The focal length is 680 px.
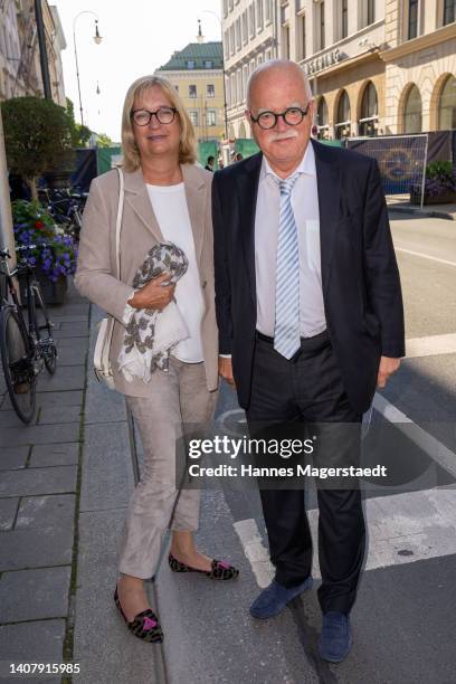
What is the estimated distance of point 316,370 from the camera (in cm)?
237

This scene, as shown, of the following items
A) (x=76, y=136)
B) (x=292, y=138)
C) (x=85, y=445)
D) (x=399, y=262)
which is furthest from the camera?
(x=76, y=136)

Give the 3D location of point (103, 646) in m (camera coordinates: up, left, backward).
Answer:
(-1.13, 0.46, -2.51)

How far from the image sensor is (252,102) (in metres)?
2.29

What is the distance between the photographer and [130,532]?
2.62 meters

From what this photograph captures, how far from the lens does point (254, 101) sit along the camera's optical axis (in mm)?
2277

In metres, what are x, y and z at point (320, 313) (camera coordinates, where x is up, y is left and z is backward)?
(0.10, -0.32, -2.34)

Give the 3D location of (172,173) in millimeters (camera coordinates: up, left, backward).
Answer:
(638, 210, -2578)

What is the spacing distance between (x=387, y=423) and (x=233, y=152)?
3183 centimetres

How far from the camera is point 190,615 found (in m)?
2.73

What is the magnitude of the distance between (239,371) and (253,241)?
0.48m

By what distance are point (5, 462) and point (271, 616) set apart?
2125 millimetres

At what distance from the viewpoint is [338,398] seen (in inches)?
94.3

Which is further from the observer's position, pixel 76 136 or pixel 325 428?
pixel 76 136

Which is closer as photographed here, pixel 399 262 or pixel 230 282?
pixel 230 282

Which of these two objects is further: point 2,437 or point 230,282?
point 2,437

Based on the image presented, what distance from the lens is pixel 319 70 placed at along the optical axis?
39969 millimetres

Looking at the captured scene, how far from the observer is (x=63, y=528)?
3.33m

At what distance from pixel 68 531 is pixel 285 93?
225cm

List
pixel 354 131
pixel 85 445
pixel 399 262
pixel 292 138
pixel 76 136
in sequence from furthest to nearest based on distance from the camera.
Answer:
pixel 354 131 → pixel 76 136 → pixel 399 262 → pixel 85 445 → pixel 292 138

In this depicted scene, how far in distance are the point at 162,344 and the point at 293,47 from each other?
47131 mm

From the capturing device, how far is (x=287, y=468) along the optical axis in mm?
2652

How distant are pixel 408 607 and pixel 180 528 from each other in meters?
0.99
